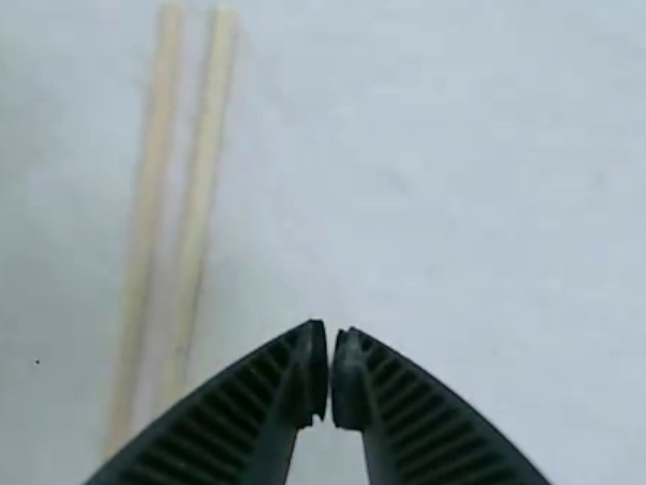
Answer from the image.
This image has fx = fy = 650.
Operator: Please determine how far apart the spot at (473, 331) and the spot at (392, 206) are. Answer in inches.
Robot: 1.6 inches
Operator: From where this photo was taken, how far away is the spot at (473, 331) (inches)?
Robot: 6.8 inches
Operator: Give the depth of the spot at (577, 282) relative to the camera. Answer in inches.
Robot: 6.6 inches
